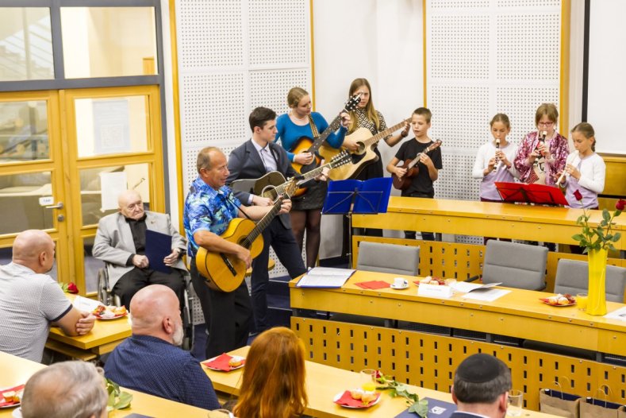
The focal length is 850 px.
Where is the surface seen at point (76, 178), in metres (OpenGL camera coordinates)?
(-2.24, 0.29, -8.03)

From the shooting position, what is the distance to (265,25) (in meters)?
9.06

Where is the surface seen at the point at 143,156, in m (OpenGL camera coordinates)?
(-1.68, 0.52, -8.41)

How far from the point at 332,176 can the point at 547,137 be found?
2.26 metres

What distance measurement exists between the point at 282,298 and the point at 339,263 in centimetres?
142

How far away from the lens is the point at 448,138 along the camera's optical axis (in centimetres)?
981

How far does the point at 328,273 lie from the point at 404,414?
263 centimetres

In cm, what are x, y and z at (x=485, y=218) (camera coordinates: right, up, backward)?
(155, -9, -761)

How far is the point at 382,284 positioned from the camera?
21.6 feet

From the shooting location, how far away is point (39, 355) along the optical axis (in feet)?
17.8

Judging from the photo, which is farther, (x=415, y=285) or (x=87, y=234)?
(x=87, y=234)

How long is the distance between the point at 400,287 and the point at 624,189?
11.4 feet

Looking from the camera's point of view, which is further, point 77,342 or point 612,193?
point 612,193

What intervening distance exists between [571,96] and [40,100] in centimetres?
541

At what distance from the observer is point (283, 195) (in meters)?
6.90

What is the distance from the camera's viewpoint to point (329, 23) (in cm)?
968

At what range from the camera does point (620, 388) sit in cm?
545

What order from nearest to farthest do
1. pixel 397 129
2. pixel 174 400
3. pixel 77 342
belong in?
pixel 174 400
pixel 77 342
pixel 397 129

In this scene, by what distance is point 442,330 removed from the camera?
6875mm

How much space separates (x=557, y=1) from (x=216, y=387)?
19.7 feet

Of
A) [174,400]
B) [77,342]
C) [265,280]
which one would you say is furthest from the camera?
[265,280]

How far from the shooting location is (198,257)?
19.7 feet

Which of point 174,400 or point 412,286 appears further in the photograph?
point 412,286
